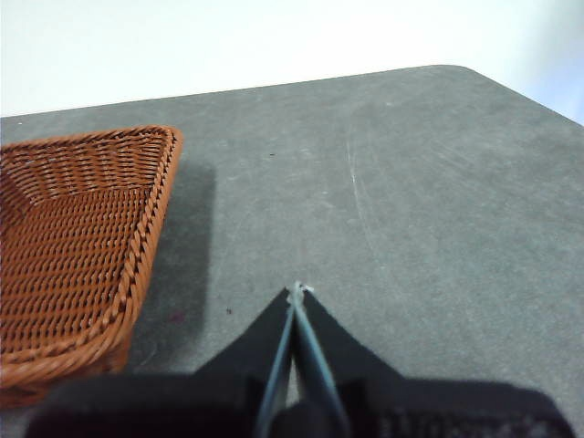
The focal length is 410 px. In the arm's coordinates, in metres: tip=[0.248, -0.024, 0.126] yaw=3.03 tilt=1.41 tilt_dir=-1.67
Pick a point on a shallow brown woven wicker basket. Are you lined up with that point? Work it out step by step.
Shallow brown woven wicker basket: at (84, 198)
Going straight down, the gripper lands: below the image
Gap right in the image ≈ -0.218 m
Gap up in the image ≈ 0.257 m
Image right, in the arm's axes = (cos(yaw), sin(yaw)) = (cos(3.03), sin(3.03)) = (-0.994, 0.111)
Image up, in the arm's axes = (-sin(yaw), cos(yaw)) = (-0.111, -0.994)
Move = gap right × image right + gap up × image up = -0.218 × (-0.994, 0.111) + 0.257 × (-0.111, -0.994) = (0.188, -0.280) m
New position = tip + move = (0.248, -0.024) + (0.188, -0.280) = (0.436, -0.304) m
Length of the move = √(0.188² + (-0.280)²) = 0.337 m
Lined up (within 0.02 m)? 0.337 ≥ 0.02, so no
